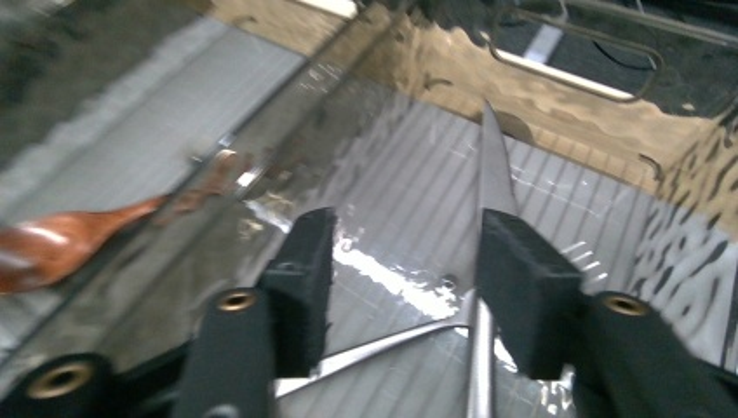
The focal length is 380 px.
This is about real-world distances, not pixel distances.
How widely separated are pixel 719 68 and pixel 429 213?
146mm

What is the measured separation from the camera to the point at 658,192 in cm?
20.8

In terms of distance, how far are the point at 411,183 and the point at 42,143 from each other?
0.776 ft

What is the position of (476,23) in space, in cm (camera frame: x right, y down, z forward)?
(6.1, -10.6, 21.5)

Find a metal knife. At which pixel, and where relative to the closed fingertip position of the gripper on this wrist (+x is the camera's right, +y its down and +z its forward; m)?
(495,166), offset (0.066, -0.032, 0.111)

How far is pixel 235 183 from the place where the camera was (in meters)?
0.155

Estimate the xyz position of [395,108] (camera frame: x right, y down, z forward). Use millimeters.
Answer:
(18, -65, 245)

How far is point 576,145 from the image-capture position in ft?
0.749

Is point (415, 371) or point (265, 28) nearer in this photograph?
point (415, 371)

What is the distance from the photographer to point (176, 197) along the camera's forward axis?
0.437ft

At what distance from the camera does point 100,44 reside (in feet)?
0.820

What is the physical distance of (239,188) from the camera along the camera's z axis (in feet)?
0.520

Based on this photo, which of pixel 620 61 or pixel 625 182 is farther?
pixel 625 182

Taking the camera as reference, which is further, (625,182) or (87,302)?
(625,182)

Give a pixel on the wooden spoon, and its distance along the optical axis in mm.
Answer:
(61, 244), 194 mm

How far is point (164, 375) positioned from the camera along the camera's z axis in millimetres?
63

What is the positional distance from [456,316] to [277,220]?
3.94 inches

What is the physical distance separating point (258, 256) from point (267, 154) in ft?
0.181

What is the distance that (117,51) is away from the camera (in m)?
0.258
